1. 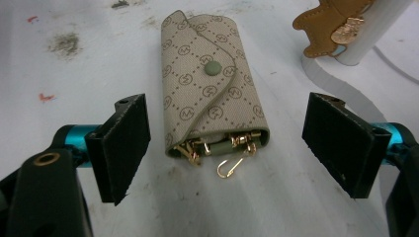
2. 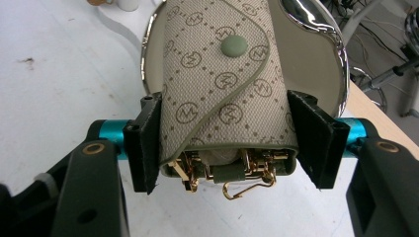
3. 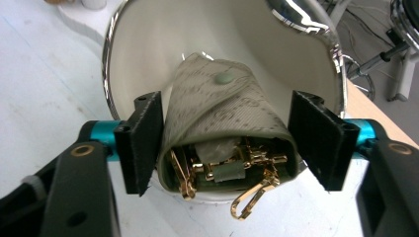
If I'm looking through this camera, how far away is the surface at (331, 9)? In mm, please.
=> 1308 mm or so.
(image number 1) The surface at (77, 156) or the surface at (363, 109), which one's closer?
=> Looks like the surface at (77, 156).
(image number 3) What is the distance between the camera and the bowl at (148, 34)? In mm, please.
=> That's 121 mm.
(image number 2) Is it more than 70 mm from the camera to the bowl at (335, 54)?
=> yes
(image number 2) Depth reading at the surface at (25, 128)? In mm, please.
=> Its depth is about 163 mm.
